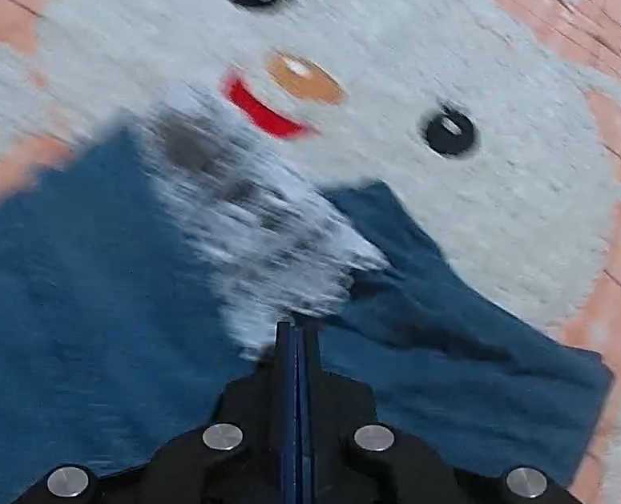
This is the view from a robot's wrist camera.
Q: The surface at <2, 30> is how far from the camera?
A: 17.4 centimeters
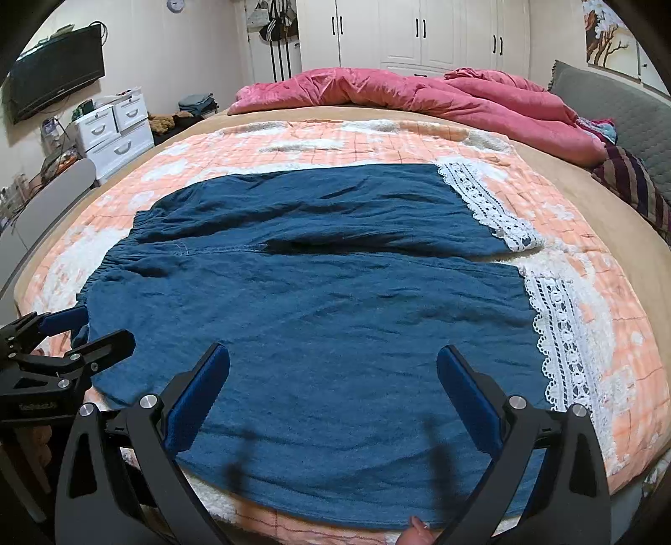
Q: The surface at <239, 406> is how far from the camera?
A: 13.6 centimeters
